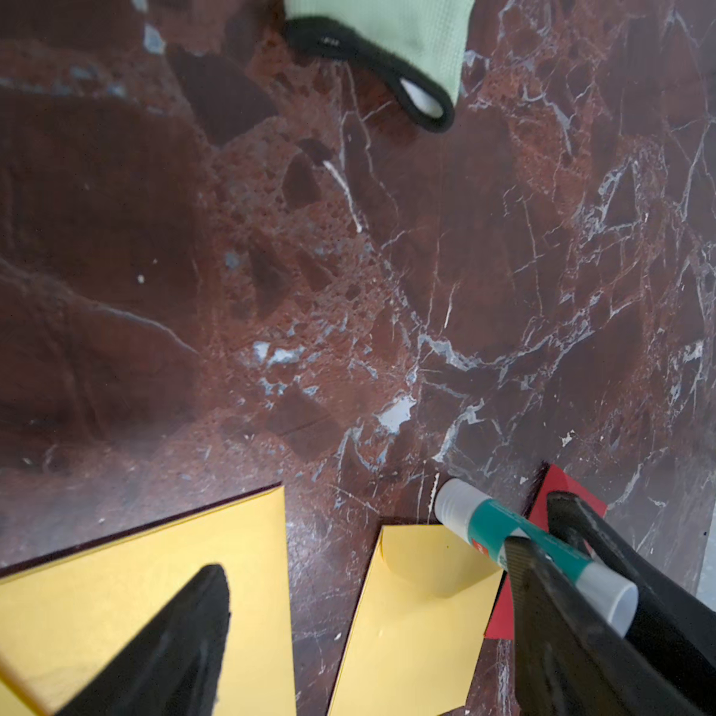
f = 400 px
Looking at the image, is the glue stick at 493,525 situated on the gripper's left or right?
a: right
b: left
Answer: a
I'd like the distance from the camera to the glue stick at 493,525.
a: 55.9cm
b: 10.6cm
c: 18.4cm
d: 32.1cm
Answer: c
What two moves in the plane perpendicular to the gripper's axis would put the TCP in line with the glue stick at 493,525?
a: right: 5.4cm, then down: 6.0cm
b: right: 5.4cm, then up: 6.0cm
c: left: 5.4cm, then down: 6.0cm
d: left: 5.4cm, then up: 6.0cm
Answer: a
